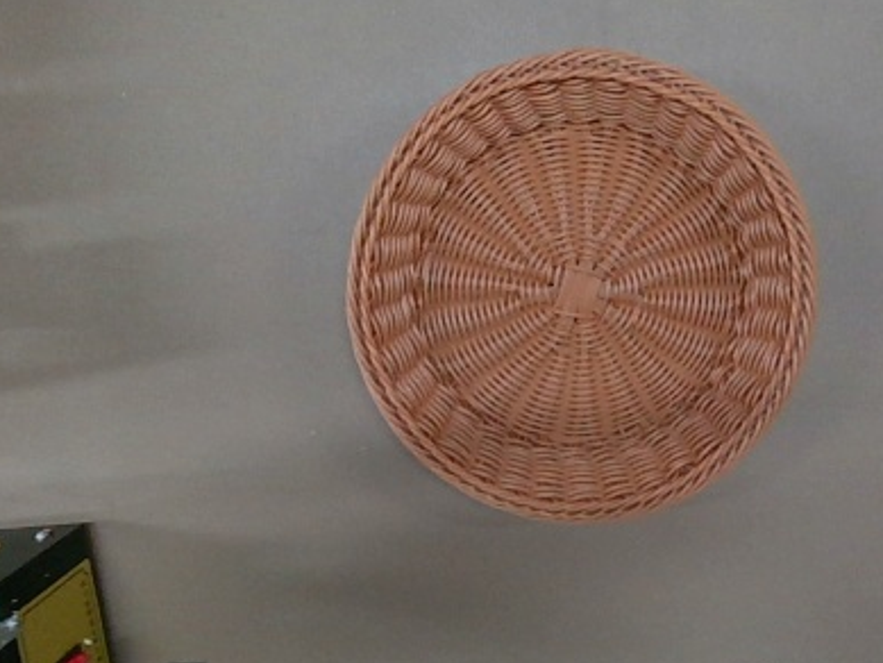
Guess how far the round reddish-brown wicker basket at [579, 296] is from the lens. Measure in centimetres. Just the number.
59.1
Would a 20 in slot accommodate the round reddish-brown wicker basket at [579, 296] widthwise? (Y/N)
Y
